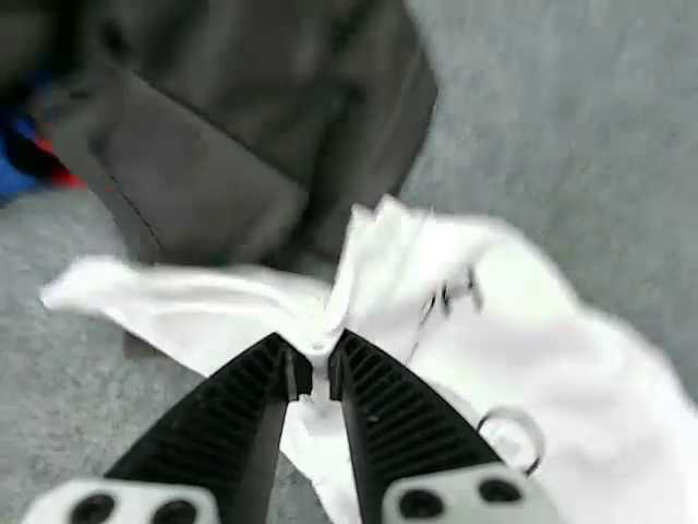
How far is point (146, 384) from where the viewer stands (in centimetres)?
20.1

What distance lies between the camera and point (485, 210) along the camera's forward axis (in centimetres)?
21.6

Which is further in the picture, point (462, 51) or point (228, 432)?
point (462, 51)

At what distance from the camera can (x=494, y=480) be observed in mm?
75

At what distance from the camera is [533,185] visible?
0.22 metres

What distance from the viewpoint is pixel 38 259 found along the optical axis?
0.20m

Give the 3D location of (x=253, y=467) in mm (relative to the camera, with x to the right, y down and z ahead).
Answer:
(-14, 38, 88)

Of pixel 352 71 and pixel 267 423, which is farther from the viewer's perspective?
pixel 352 71

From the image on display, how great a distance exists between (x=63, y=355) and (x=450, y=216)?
0.551ft

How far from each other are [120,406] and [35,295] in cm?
5.5

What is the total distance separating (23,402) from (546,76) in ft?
0.84

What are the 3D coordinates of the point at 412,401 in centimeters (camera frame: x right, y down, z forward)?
(1.6, 2.9, 10.0)

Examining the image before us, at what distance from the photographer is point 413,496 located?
0.07 m

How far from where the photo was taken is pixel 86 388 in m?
0.20

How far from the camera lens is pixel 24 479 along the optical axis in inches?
7.80

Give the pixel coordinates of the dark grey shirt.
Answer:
(240, 131)

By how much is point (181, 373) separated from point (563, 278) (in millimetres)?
169
